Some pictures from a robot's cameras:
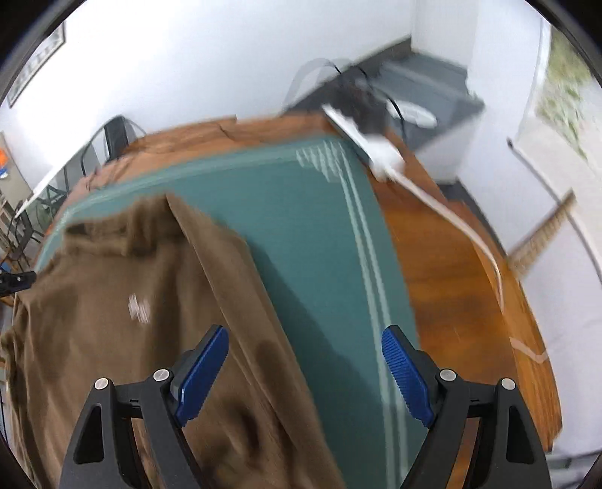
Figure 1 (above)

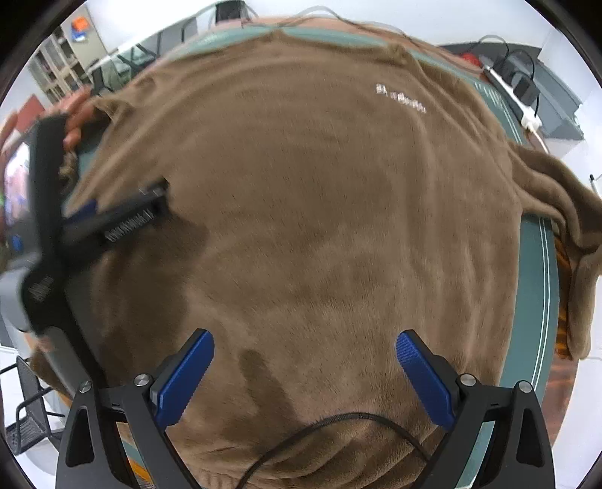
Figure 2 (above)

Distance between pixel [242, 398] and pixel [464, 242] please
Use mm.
193 millimetres.
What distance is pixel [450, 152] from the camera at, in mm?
174 millimetres.
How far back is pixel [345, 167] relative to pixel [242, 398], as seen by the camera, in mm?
46 millimetres.
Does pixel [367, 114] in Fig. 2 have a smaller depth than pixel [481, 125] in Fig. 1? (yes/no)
Yes.
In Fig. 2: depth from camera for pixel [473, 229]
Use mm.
153 millimetres.
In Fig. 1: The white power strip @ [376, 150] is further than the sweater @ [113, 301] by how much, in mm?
112 millimetres.
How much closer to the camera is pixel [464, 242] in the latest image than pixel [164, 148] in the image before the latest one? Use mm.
296 millimetres.
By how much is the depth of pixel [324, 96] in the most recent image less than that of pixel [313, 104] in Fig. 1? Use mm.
1293 millimetres.
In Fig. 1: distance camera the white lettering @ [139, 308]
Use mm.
198 millimetres.
